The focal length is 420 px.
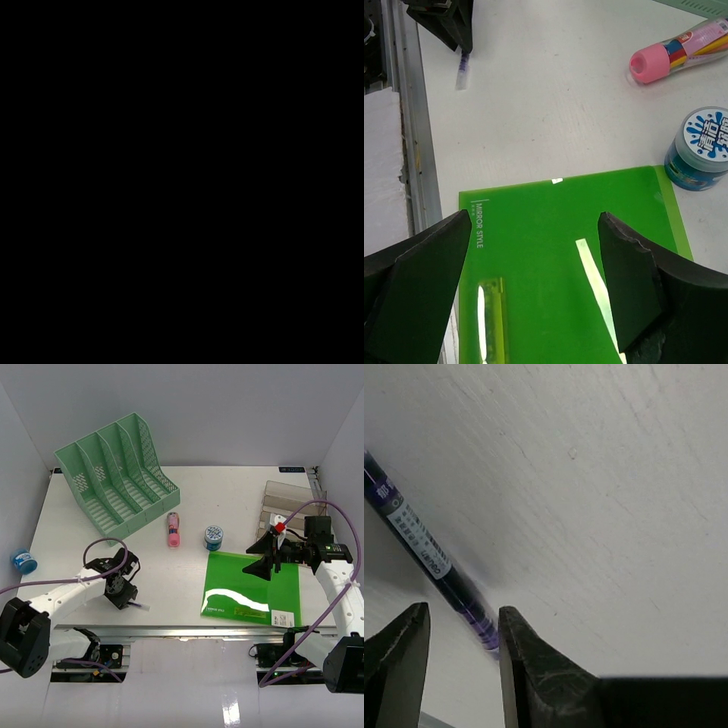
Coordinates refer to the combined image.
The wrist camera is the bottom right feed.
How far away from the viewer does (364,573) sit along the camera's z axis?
0.140 m

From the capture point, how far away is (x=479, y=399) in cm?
11.6

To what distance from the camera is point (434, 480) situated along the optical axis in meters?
0.126

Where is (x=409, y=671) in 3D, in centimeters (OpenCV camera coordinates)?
(-3.3, 3.0, 9.4)

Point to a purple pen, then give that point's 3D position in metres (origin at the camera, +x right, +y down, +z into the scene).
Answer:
(401, 521), at (-0.044, -0.008, 0.123)

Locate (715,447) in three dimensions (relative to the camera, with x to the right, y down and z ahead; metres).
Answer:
(0.054, -0.031, 0.145)

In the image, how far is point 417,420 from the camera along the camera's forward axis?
11.4cm

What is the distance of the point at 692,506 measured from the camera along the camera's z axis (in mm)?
157

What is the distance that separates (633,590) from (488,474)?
0.268 ft

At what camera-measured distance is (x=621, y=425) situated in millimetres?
132

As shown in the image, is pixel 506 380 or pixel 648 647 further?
pixel 648 647

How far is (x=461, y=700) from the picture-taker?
19.8cm

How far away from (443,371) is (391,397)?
0.016 m

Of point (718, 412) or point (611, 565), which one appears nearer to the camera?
point (718, 412)

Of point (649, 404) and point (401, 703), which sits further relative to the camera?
point (649, 404)

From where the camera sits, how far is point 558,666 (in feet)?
0.295

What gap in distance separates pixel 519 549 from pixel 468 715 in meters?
0.108

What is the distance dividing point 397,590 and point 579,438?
0.273 feet
